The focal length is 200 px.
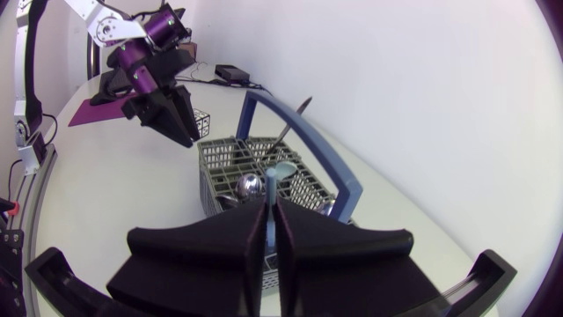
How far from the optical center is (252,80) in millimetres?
1111

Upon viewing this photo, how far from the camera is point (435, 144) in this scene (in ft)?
1.376

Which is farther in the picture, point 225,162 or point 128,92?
point 128,92

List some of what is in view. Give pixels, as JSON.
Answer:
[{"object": "blue-handled utensil", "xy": [274, 183]}]

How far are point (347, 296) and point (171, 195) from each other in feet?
1.214

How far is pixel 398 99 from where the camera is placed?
0.496 metres

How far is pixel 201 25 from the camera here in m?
1.833

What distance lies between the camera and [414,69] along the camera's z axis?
0.432 m

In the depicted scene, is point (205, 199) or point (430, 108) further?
point (430, 108)

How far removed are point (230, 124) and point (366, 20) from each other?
57.3cm

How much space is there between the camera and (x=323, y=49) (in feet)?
2.247

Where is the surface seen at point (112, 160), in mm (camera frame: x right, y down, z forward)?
(-374, 28, 353)

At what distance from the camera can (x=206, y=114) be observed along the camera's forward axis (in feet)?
1.656

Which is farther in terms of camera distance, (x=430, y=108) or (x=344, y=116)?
(x=344, y=116)

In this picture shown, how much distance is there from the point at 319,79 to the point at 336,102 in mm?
119

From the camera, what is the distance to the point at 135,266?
0.111ft

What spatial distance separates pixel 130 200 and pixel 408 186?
27.76 inches

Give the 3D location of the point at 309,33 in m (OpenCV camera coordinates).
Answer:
(0.148, -0.472, 0.721)
